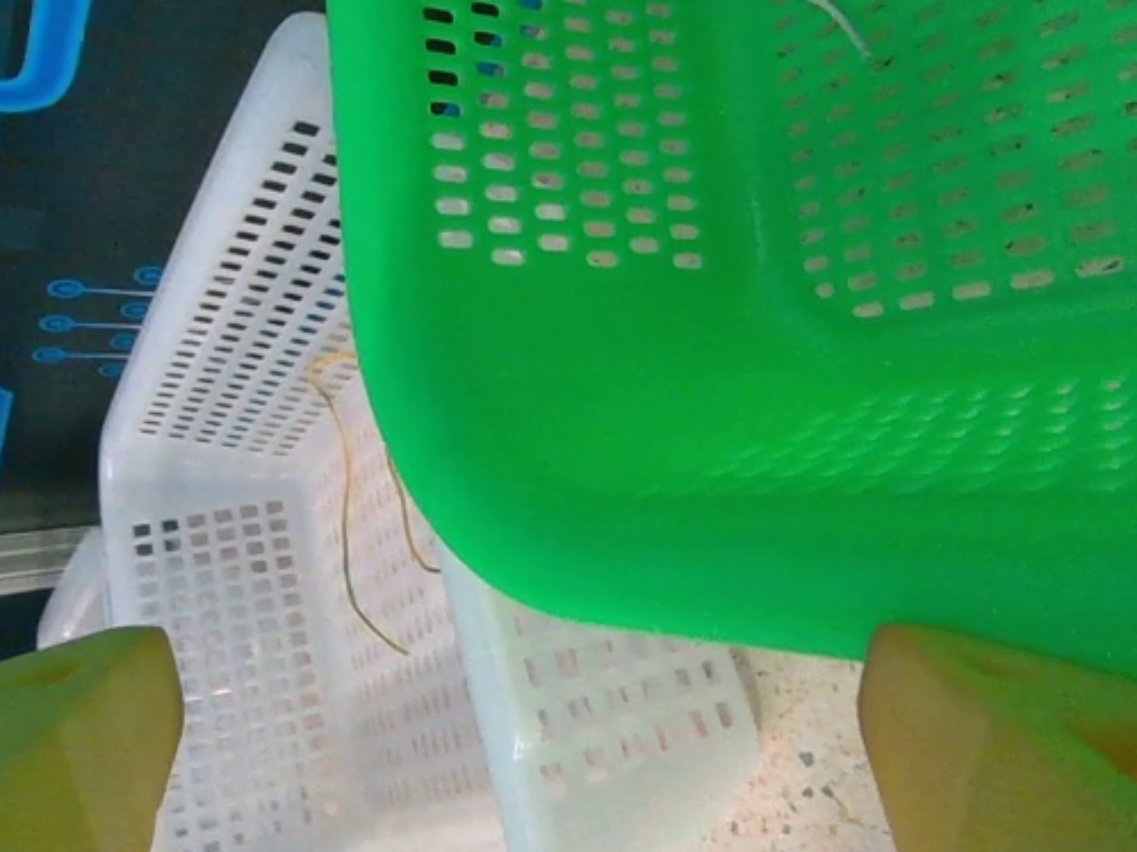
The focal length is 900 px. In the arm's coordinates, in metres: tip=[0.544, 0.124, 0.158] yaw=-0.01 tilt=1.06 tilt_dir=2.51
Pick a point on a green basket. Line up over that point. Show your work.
Green basket: at (769, 338)
Going straight down, the gripper lands at: (749, 624)
Offset right in the picture ≈ -0.057 m (as if seen from straight overhead; perspective puts the point's pixel right of the landing spot)
Offset up in the picture ≈ 0.043 m
Picture right, in the arm's axes = (cos(yaw), sin(yaw)) = (cos(-0.01), sin(-0.01)) = (1.000, -0.010)
Picture up, in the arm's axes = (-sin(yaw), cos(yaw)) = (0.010, 1.000)
Move = offset right * picture right + offset up * picture up = -0.057 * (1.000, -0.010) + 0.043 * (0.010, 1.000) = (-0.057, 0.044) m
Goal = tip + move = (0.544, 0.124) + (-0.057, 0.044) = (0.487, 0.168) m
Length of the move = sqrt((-0.057)^2 + 0.044^2) = 0.072 m
Lined up already (within 0.02 m)? 0.072 >= 0.02, so no
